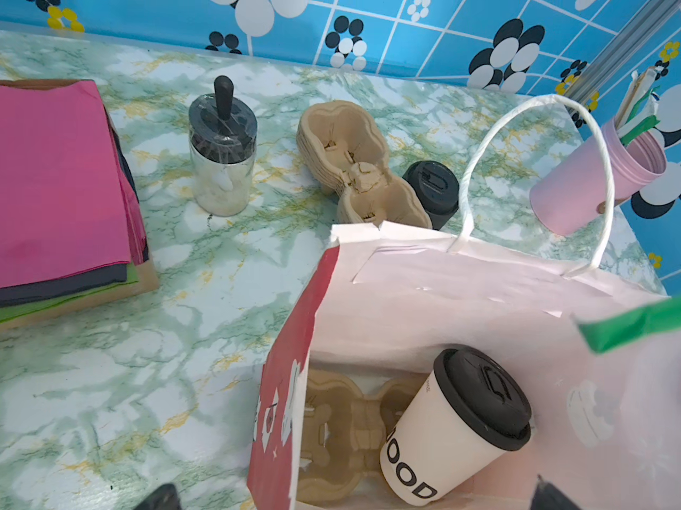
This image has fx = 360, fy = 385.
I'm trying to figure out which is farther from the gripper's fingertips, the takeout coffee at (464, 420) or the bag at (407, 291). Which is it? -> the takeout coffee
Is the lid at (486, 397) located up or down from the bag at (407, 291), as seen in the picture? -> down
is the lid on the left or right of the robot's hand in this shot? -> right
